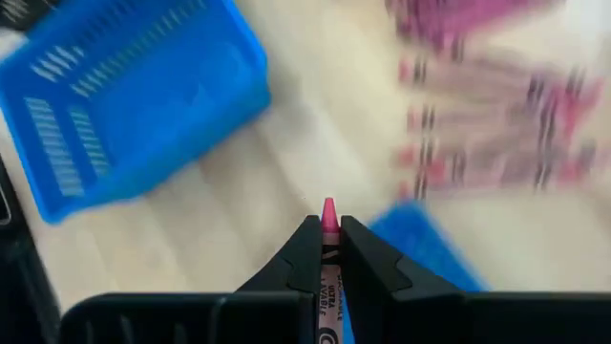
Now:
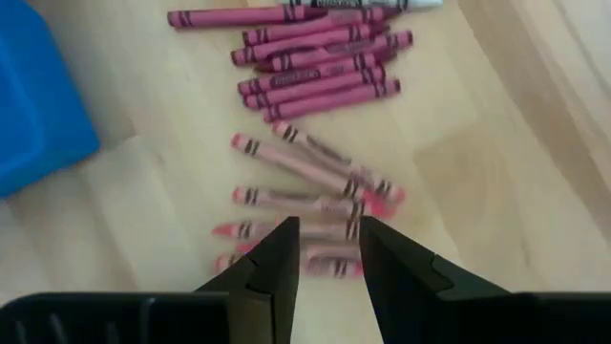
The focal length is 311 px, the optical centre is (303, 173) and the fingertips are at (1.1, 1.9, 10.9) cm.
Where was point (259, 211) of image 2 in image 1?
[438, 133]
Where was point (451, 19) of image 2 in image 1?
out of view
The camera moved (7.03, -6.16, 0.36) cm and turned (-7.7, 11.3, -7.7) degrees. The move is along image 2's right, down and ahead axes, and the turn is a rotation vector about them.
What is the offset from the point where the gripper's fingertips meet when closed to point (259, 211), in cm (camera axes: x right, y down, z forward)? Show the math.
In image 1: (438, 133)
Lens distortion: small
Without the rotation = (438, 133) rotated by (7.7, -11.3, 7.7) degrees = (379, 107)
Disparity in x = 379 - 259 = 120 px
Pixels from centre = 379 - 303 = 76 px
Depth = (focal length * move right - pixels from centre * move ahead) / disparity = (311 * 7.03 - 76 * 0.36) / 120 = (2186.33 - 27.36) / 120 = 2158.97 / 120 = 18.0 cm
Right of the camera = (x - centre x) * depth / focal length = (259 - 303) * 18.0 / 311 = -2.5 cm
Down from the camera = (y - centre y) * depth / focal length = (211 - 173) * 18.0 / 311 = 2.2 cm
Offset = (right, down, depth) - fingertips = (-2.5, 2.2, 18.0) - (1.1, 1.9, 10.9) = (-3.6, 0.3, 7.1) cm
Would closing now pinch that exact spot? no
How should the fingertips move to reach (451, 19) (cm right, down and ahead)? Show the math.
In image 1: out of view, so can't triangulate
Estimated depth ≈ 17.8 cm
Right of the camera = (x - centre x) * depth / focal length = (451 - 303) * 17.8 / 311 = 8.5 cm
Down from the camera = (y - centre y) * depth / focal length = (19 - 173) * 17.8 / 311 = -8.8 cm
Offset = (right, down, depth) - fingertips = (8.5, -8.8, 17.8) - (1.1, 1.9, 10.9) = (7.4, -10.7, 6.9) cm
Would closing now pinch that exact spot? no
